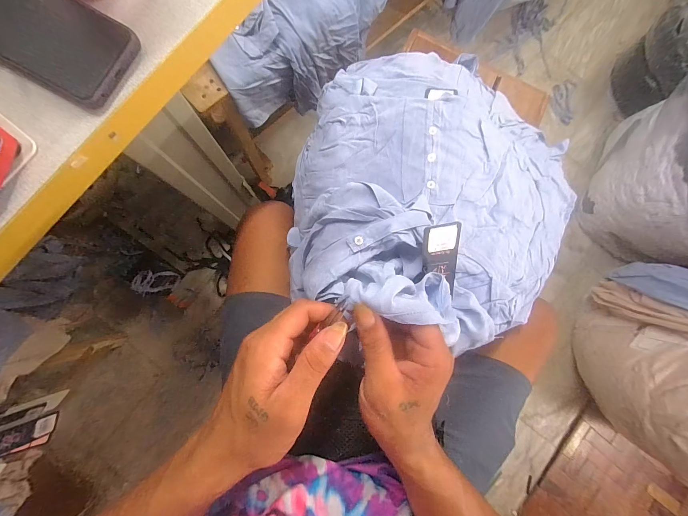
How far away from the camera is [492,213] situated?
0.41 metres

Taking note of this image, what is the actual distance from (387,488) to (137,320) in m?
0.94

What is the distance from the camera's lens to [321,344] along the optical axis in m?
0.22

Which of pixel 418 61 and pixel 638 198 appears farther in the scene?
pixel 638 198

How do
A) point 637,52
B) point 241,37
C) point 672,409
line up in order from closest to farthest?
point 241,37 < point 672,409 < point 637,52

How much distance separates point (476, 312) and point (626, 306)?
850 millimetres

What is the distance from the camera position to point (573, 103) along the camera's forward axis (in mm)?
1136

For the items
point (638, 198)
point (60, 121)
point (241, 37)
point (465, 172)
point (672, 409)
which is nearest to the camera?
point (60, 121)

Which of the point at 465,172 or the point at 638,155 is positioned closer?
the point at 465,172

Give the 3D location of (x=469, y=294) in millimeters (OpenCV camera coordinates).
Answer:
(170, 50, 400)

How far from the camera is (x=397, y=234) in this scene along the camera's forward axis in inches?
13.74

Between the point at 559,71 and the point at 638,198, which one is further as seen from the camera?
the point at 559,71

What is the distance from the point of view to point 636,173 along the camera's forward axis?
89.7 centimetres

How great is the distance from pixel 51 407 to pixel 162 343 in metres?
0.34

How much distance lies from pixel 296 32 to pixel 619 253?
1236 mm

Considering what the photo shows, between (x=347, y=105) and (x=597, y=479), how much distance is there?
1.43 meters

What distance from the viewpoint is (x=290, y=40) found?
0.58 m

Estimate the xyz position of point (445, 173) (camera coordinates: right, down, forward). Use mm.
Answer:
(137, -114, 400)

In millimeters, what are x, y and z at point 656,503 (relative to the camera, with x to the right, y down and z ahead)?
(1072, 843, 1013)

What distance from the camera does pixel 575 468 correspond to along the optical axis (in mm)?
1003

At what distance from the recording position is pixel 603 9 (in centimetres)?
117.9

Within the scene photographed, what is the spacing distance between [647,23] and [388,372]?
1.80 metres

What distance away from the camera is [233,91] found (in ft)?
1.85
